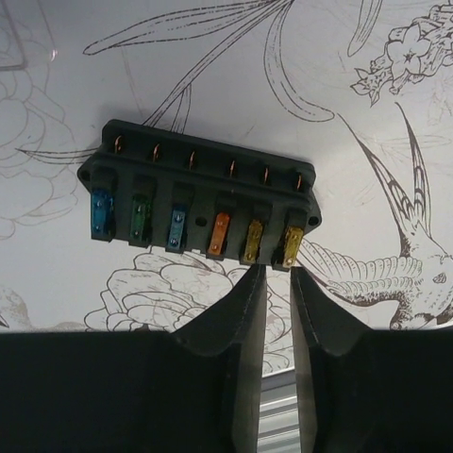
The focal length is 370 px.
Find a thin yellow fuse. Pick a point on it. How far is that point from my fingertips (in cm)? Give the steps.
Where the fingertips would meet: at (266, 272), depth ~ 15.0 cm
Thin yellow fuse: at (294, 233), depth ~ 15.9 cm
Ahead = object depth - fingertip depth = 15.9 - 15.0 = 0.9 cm
Right of the fingertips ~ 1.2 cm
Down from the fingertips ~ -1.6 cm
Distance = sqrt(ahead**2 + right**2 + down**2) = sqrt(0.9**2 + 1.2**2 + (-1.6)**2) = 2.2 cm
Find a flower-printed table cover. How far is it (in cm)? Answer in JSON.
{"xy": [433, 112], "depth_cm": 16.5}
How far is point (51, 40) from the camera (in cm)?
14.0
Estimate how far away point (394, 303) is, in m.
0.23
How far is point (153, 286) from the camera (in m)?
0.21
